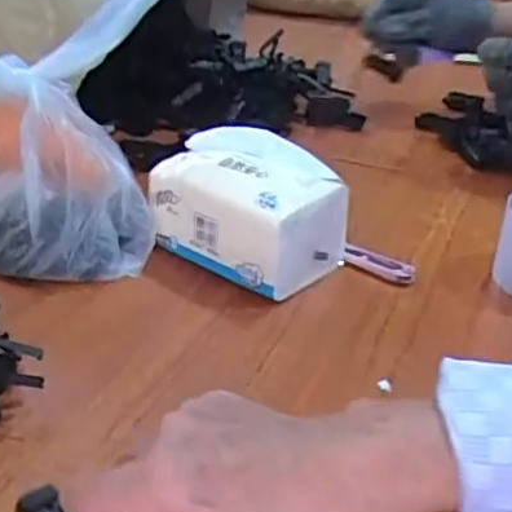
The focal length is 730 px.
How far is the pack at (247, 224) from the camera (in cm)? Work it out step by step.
Endpoints: (148, 202), (348, 202)
Actual span ≈ 15.9 cm
Span in pixels = 348 − 148 = 200 px
Depth = focal length × actual span ÷ span in pixels = 730 × 15.9 ÷ 200 = 58.0 cm
